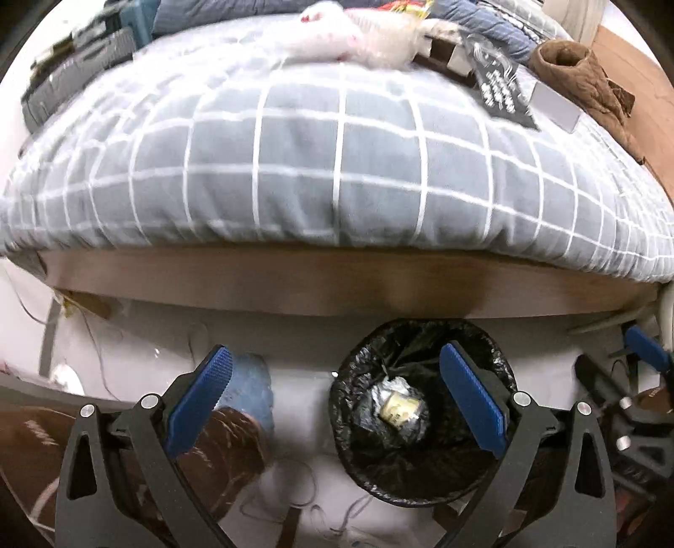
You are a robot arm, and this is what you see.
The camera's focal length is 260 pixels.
Depth-wise, how much farther is the spot at pixel (508, 262) than the spot at pixel (157, 221)?
around 58 mm

What distance separates the spot at pixel (370, 419) from the camera?
around 474 mm

I need to know if the spot at pixel (455, 165) is closer than 300 mm to the camera. Write 1 for yes and 0 for no.
1

Range to the spot at pixel (212, 253)?
around 208 mm

distance from camera to the spot at pixel (280, 106)?
around 129 mm

Can you tell how far the spot at pixel (539, 249) is from the camera?
around 153 mm

Estimate the true distance between the spot at pixel (455, 165) and the spot at pixel (280, 106).
around 111 mm

